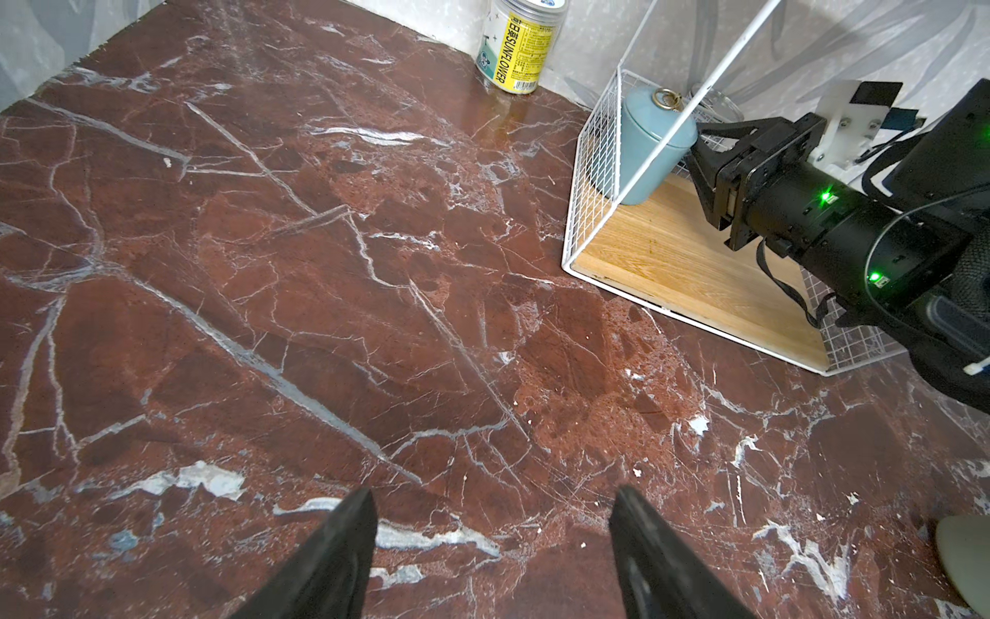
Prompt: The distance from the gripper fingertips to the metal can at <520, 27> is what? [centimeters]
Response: 42.4 centimetres

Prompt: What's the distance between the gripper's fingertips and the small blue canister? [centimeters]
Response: 32.7 centimetres

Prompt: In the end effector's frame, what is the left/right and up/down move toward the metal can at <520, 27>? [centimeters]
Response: right: 2.9 centimetres, then up: 17.0 centimetres

